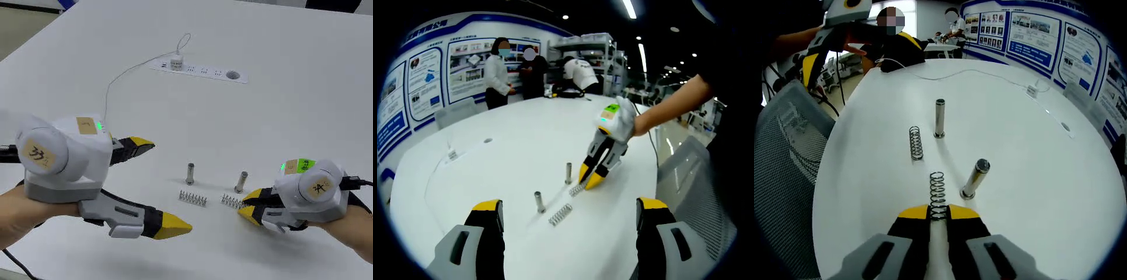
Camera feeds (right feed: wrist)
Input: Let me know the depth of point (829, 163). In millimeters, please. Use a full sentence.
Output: The range from the camera to point (829, 163) is 145 millimeters.
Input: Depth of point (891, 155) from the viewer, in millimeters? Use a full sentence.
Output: Point (891, 155) lies at roughly 164 millimeters from the camera.
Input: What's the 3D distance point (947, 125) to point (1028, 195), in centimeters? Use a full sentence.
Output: Taking depth into account, point (947, 125) and point (1028, 195) are 16.3 centimeters apart.
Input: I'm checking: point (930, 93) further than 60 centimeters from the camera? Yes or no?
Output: no
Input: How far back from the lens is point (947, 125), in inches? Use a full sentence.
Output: In this image, the depth of point (947, 125) is roughly 8.3 inches.
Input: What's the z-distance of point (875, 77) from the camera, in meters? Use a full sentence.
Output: From the lens, point (875, 77) is about 0.424 meters away.
